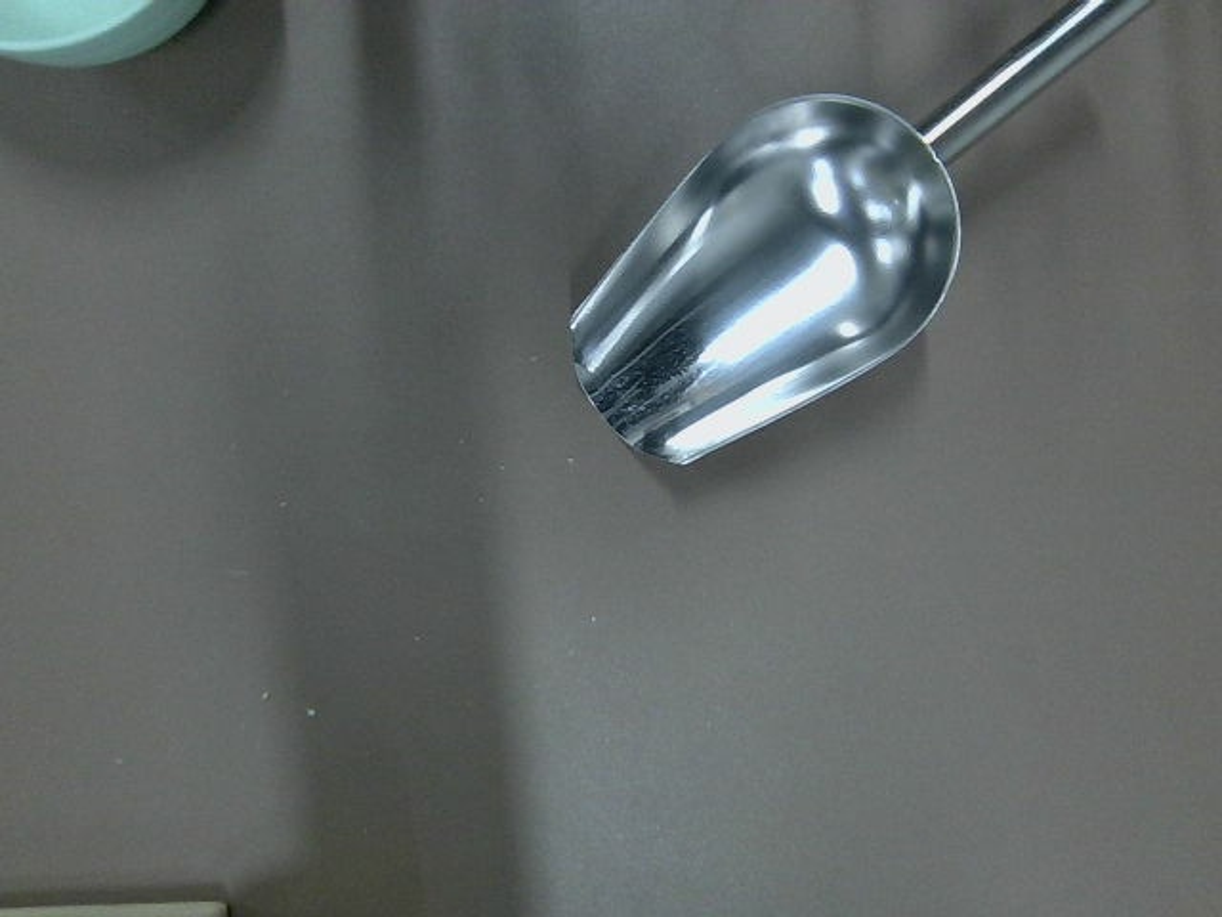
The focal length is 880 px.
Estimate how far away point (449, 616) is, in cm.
34.8
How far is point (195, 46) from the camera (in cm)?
35.0
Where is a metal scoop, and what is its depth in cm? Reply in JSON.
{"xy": [799, 256], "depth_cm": 32.5}
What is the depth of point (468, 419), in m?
0.349
